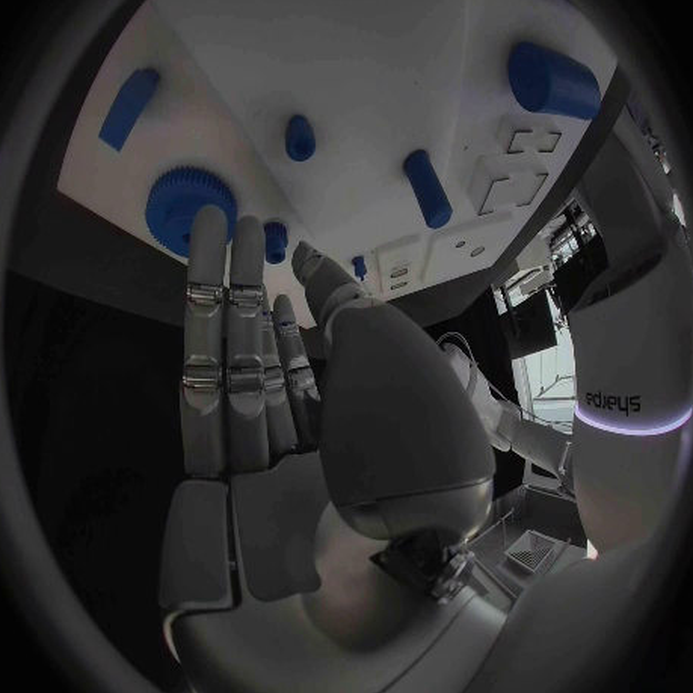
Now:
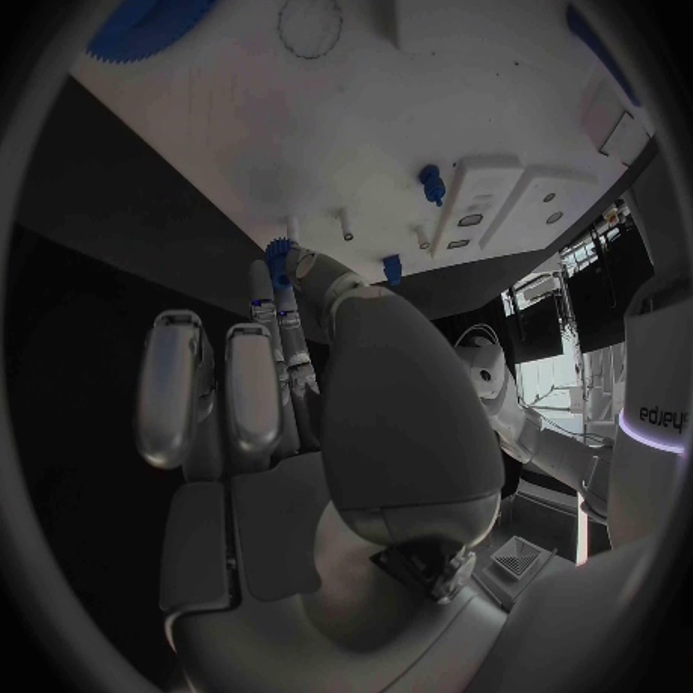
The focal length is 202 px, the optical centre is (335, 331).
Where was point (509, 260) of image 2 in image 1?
[462, 280]
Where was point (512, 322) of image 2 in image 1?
[506, 319]
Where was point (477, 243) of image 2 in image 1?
[418, 280]
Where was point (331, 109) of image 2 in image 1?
[291, 252]
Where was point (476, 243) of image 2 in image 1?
[416, 280]
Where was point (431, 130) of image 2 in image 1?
[348, 244]
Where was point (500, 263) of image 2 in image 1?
[454, 283]
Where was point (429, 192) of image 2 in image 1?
[355, 273]
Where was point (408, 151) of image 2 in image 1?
[339, 255]
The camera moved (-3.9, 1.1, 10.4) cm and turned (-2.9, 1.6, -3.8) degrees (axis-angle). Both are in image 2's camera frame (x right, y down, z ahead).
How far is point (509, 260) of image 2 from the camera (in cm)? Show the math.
Same point in image 1: (462, 280)
Lens distortion: too large to triangulate
Depth ≈ 25.8 cm
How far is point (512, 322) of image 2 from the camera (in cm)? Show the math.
Same point in image 1: (506, 319)
Lens distortion: too large to triangulate
Depth ≈ 128.0 cm
